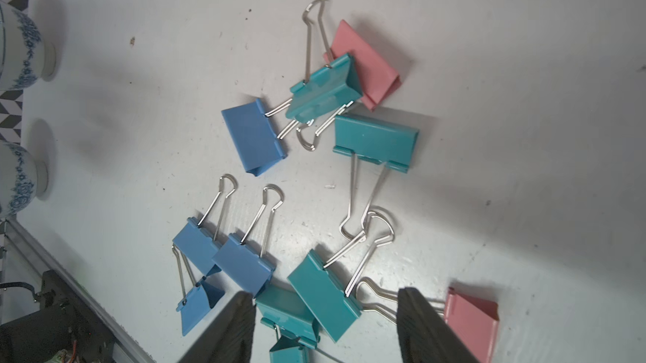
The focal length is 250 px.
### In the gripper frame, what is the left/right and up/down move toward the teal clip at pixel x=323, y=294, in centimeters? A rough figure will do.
Right by 1 cm, down by 6 cm

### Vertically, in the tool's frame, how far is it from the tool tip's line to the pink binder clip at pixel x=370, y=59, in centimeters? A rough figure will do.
Up by 7 cm

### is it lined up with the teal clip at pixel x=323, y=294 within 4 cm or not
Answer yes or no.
No

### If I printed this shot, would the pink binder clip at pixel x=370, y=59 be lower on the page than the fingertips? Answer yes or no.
No

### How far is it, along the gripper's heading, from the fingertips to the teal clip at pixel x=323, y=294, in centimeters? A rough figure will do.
About 5 cm

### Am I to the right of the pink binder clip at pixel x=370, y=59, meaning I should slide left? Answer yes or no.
No

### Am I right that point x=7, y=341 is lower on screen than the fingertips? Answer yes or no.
Yes

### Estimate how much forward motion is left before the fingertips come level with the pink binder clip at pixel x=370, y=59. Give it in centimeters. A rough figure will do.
About 9 cm

